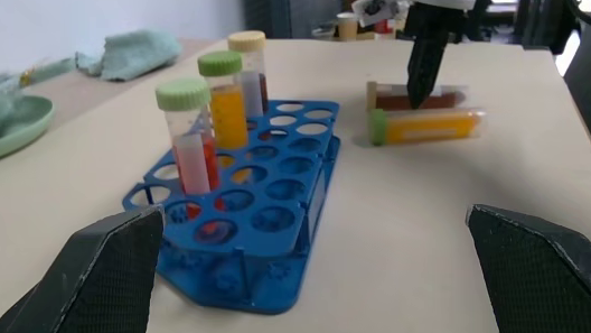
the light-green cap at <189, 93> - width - 3.4 centimeters
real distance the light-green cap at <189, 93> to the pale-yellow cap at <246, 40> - 14.4 centimeters
